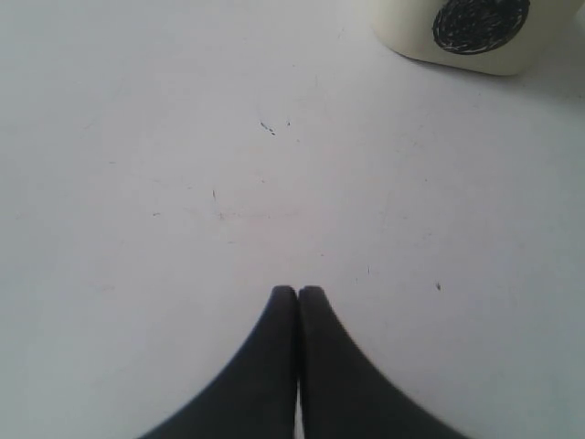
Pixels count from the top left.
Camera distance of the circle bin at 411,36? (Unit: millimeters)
417 millimetres
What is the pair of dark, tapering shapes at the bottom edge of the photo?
They are the fingers of the gripper.
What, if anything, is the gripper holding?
Nothing
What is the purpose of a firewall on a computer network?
A firewall monitors and filters network traffic in order to block unauthorised access.
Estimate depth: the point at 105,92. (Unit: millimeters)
337 millimetres
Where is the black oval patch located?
On the side of the beige object
